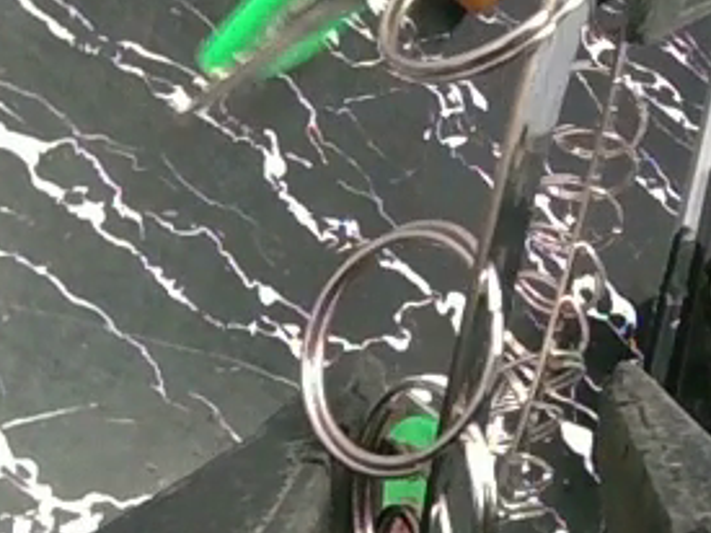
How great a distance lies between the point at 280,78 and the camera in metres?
0.463

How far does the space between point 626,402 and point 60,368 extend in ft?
0.903

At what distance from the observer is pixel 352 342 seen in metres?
0.432

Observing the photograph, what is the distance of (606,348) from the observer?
515 mm

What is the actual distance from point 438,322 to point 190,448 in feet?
0.415

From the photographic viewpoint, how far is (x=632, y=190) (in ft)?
1.878

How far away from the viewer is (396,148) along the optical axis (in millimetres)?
487

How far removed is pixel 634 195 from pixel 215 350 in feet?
0.885

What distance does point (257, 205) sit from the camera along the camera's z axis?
0.432 m

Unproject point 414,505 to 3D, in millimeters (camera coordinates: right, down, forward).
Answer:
(7, 25, 119)

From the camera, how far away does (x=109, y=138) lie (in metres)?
0.407

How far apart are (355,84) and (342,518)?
0.407 m

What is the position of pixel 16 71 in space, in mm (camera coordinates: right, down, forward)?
(-113, -67, 397)

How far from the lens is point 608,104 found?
0.566 m

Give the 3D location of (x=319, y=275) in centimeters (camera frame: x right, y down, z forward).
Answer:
(-1.2, 0.3, 43.6)

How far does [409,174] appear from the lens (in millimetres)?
484
